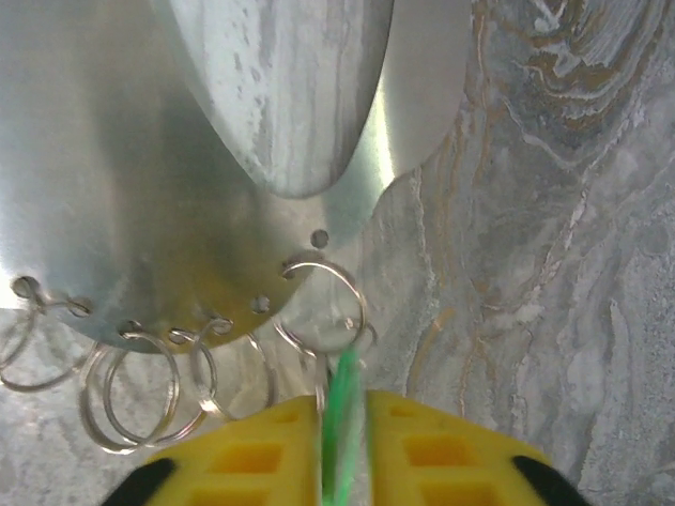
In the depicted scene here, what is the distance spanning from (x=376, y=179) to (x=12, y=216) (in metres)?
0.074

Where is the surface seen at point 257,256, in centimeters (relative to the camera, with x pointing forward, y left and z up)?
(9.3, 1.8, -0.1)

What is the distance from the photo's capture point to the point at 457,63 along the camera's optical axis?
0.100m

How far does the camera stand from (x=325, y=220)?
97 mm

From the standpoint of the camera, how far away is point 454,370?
116 millimetres

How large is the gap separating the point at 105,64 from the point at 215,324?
0.183 feet

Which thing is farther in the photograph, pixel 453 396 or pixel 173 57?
pixel 453 396

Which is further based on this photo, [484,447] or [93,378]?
[93,378]

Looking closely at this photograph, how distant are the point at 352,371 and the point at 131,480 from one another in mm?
58

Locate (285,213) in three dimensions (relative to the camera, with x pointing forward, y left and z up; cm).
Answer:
(9.3, 1.2, 0.9)

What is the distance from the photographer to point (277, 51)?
87mm

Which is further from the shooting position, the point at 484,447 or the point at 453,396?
the point at 453,396

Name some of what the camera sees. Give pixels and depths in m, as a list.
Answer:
- green key (340, 427): 0.104 m

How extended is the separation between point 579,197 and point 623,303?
42mm

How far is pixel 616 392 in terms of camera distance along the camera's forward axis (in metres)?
0.140

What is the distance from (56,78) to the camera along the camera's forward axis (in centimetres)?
7.6

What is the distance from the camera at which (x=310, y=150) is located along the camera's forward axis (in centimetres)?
9.3

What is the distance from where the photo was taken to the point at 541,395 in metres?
0.129
